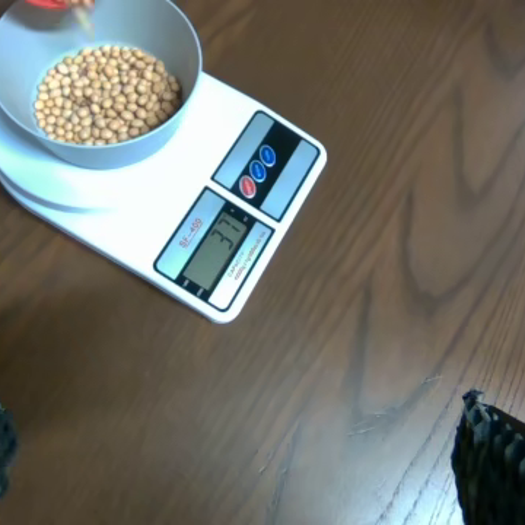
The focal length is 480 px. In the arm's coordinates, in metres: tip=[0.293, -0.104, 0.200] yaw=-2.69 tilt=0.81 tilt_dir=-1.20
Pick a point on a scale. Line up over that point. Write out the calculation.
Scale: at (223, 120)
Where the gripper would land: (207, 434)
Gap right in the image ≈ 0.004 m
Gap up in the image ≈ 0.209 m
Image right, in the arm's axes = (cos(yaw), sin(yaw)) = (cos(-2.69), sin(-2.69)) = (-0.900, -0.436)
Image up, in the arm's axes = (-sin(yaw), cos(yaw)) = (0.436, -0.900)
Move = gap right × image right + gap up × image up = 0.004 × (-0.900, -0.436) + 0.209 × (0.436, -0.900) = (0.088, -0.190) m
Target = tip + move = (0.293, -0.104) + (0.088, -0.190) = (0.381, -0.294) m
Distance to move = √(0.088² + (-0.190)²) = 0.209 m
Lined up already (within 0.02 m)? 0.209 ≥ 0.02, so no
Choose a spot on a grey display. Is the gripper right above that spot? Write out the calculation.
Grey display: at (223, 244)
Where the gripper would land: (207, 434)
Gap right in the image ≈ 0.006 m
Gap up in the image ≈ 0.118 m
Image right, in the arm's axes = (cos(yaw), sin(yaw)) = (cos(-2.69), sin(-2.69)) = (-0.900, -0.436)
Image up, in the arm's axes = (-sin(yaw), cos(yaw)) = (0.436, -0.900)
Move = gap right × image right + gap up × image up = 0.006 × (-0.900, -0.436) + 0.118 × (0.436, -0.900) = (0.046, -0.109) m
Target = tip + move = (0.293, -0.104) + (0.046, -0.109) = (0.339, -0.213) m
Distance to move = √(0.046² + (-0.109)²) = 0.118 m
Lined up (within 0.02 m)? 0.118 ≥ 0.02, so no
